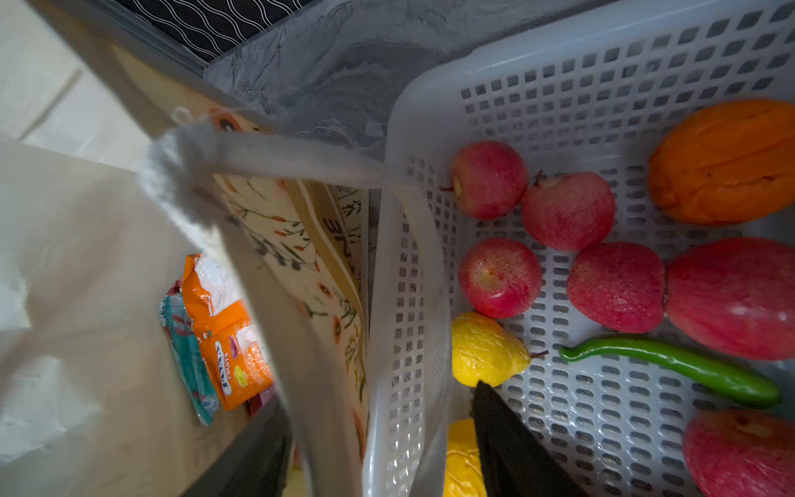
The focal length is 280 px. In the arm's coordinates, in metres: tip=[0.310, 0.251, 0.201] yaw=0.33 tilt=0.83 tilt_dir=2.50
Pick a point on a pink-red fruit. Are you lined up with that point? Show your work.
Pink-red fruit: pixel (501, 268)
Where the gripper would land if it went straight down: (473, 345)
Gap right in the image ~ 0.024 m
Gap up in the image ~ 0.052 m
Image right, in the arm's axes = (cos(yaw), sin(yaw)) = (cos(0.33), sin(0.33)) = (0.946, 0.324)
Image up, in the arm's axes = (-sin(yaw), cos(yaw)) = (-0.324, 0.946)
Move = gap right * image right + gap up * image up = 0.024 * (0.946, 0.324) + 0.052 * (-0.324, 0.946) = (0.006, 0.057) m
Goal = tip + move = (0.310, 0.251) + (0.006, 0.057) = (0.316, 0.308) m
Distance to move = sqrt(0.006**2 + 0.057**2) = 0.057 m
Lined up (within 0.02 m)? 0.057 >= 0.02, so no
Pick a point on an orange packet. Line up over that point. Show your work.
Orange packet: pixel (227, 335)
Where the gripper would land if it went straight down: (473, 345)
Gap right in the image ~ -0.173 m
Gap up in the image ~ 0.004 m
Image right, in the arm's axes = (cos(yaw), sin(yaw)) = (cos(0.33), sin(0.33)) = (0.946, 0.324)
Image up, in the arm's axes = (-sin(yaw), cos(yaw)) = (-0.324, 0.946)
Move = gap right * image right + gap up * image up = -0.173 * (0.946, 0.324) + 0.004 * (-0.324, 0.946) = (-0.165, -0.052) m
Goal = tip + move = (0.310, 0.251) + (-0.165, -0.052) = (0.145, 0.199) m
Distance to move = sqrt((-0.165)**2 + (-0.052)**2) = 0.173 m
Lined up to begin with (within 0.02 m)? 0.173 >= 0.02, so no
